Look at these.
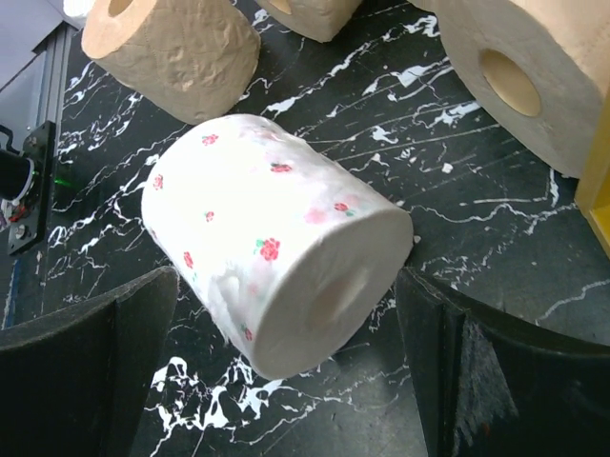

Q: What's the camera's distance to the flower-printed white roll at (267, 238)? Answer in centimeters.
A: 15.4 cm.
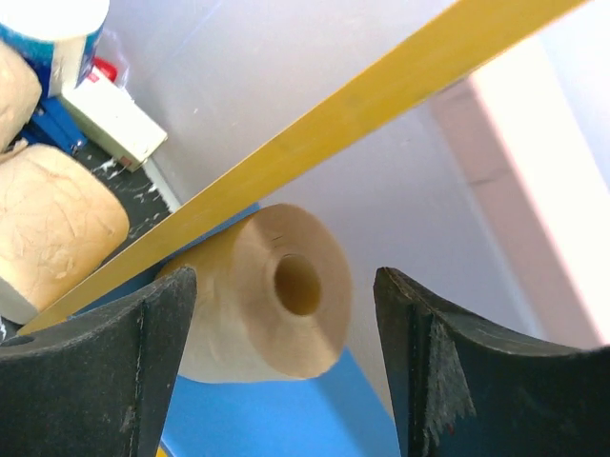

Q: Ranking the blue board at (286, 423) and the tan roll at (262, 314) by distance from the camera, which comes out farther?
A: The blue board.
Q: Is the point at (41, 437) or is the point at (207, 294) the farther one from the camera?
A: The point at (207, 294).
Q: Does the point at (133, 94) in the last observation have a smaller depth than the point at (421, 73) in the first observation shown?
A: Nope.
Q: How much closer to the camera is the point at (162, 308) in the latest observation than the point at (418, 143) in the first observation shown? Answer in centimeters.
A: 13.8 cm.
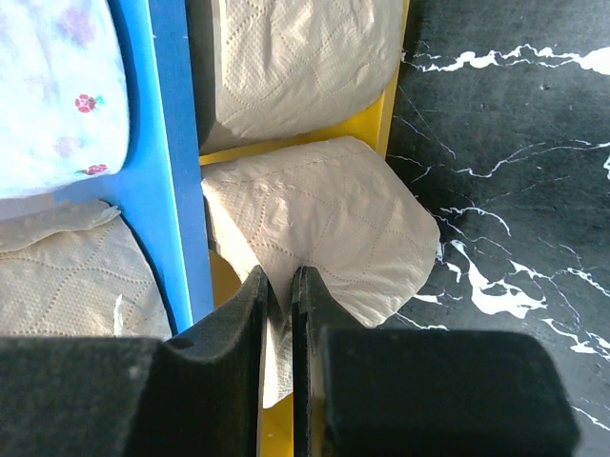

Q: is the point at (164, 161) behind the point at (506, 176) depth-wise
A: Nope.
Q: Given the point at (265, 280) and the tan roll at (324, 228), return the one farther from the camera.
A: The tan roll at (324, 228).
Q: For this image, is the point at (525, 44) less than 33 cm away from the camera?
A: Yep.
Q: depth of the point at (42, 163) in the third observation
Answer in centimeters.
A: 12.1 cm.
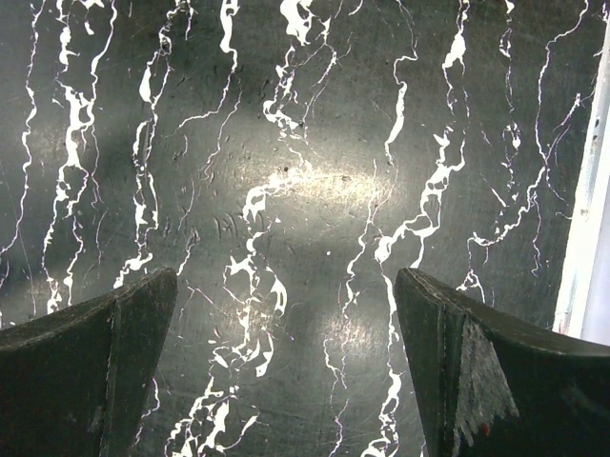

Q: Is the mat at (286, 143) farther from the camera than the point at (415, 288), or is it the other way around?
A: The mat at (286, 143).
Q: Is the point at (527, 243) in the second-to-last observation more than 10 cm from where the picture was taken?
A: Yep.
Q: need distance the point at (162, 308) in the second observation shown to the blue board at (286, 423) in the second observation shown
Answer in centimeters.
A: 26.2 cm.
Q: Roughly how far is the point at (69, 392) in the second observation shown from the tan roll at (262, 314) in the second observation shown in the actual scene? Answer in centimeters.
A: 14.8 cm.
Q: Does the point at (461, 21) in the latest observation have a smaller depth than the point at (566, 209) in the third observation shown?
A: Nope.
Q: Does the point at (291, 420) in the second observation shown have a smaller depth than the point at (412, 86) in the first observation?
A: Nope.
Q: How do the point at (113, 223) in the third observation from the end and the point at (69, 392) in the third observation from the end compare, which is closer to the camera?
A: The point at (69, 392) in the third observation from the end.
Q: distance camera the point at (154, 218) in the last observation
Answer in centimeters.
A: 29.5 cm.
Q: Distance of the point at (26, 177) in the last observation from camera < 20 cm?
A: Nope.
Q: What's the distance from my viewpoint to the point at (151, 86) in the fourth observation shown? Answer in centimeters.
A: 29.2 cm.
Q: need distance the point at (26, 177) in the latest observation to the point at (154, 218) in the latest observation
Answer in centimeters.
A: 10.8 cm.
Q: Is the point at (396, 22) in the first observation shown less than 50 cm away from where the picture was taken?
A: Yep.
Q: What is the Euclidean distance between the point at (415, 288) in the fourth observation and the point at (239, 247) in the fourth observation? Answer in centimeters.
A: 19.1 cm.
